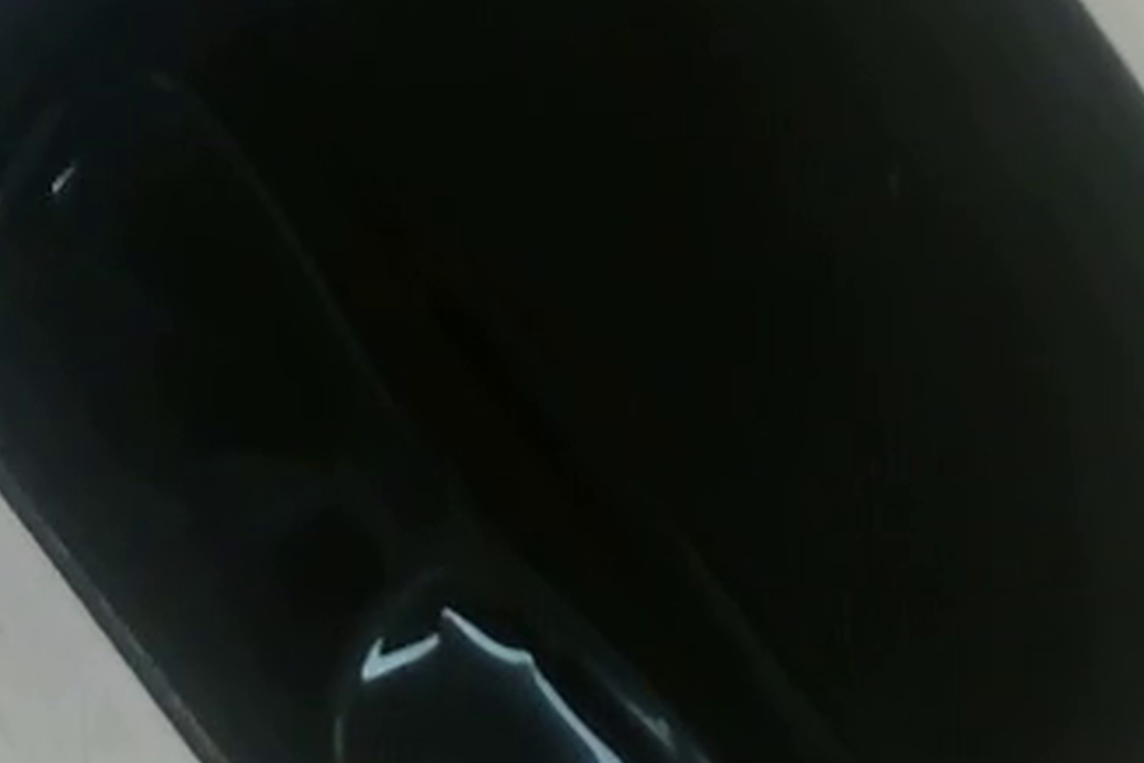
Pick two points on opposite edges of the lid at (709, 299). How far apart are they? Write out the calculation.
Physical span ≈ 13.3 cm
Opposite edges: (161, 706), (1089, 18)
Apparent span = √((1089 - 161)² + (706 - 18)²) = 1155 px
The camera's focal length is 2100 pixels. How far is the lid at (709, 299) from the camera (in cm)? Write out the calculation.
Depth = focal length × physical span / apparent span = 2100 × 13.3 / 1155 = 24.2 cm
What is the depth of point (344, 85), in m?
0.249
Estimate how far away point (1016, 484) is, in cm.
24.7
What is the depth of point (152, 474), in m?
0.254
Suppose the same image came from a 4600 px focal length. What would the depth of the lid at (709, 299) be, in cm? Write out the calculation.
Depth = focal length × physical span / apparent span = 4600 × 13.3 / 1155 = 53.0 cm
